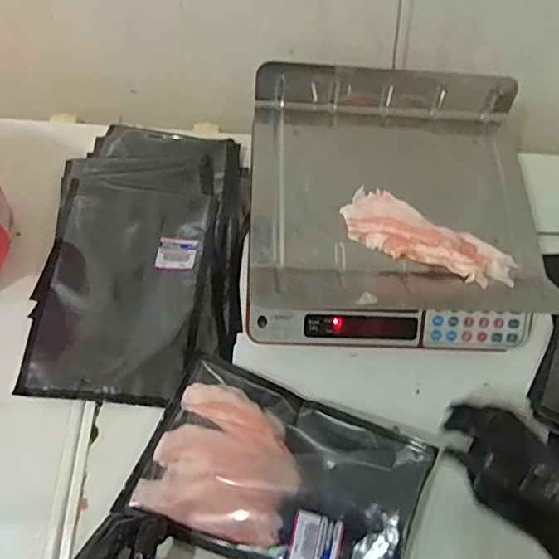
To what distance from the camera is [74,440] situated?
61.2 cm

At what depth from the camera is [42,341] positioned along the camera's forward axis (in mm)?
663

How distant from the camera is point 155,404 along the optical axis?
0.639 metres

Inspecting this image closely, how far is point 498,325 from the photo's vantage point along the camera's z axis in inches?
26.37

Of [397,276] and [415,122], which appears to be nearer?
[397,276]

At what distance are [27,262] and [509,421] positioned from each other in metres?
0.601

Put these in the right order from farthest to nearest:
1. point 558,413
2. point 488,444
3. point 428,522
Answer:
point 558,413, point 428,522, point 488,444

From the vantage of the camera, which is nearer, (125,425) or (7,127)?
(125,425)

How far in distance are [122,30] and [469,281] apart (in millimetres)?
594

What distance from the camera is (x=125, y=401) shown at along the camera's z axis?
63.6 cm

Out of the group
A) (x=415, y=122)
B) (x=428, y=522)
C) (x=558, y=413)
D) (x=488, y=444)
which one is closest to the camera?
(x=488, y=444)

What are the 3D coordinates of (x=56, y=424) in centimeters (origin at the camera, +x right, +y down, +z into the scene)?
(-25.2, 16.4, 62.0)

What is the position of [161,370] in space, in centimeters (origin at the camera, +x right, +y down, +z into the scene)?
(-14.1, 10.8, 65.4)

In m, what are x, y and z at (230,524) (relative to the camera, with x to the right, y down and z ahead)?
(-0.052, 0.260, 0.582)

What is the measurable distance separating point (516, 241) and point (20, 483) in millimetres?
633

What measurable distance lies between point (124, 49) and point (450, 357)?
63.7cm

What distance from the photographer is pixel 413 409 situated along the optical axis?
67.0 cm

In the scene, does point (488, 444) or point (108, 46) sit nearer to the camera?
point (488, 444)

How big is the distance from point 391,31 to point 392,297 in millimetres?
372

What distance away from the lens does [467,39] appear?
31.03 inches

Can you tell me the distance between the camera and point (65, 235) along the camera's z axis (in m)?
0.735

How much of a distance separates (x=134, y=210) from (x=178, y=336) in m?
0.205

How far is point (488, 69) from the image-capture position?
81.2 centimetres
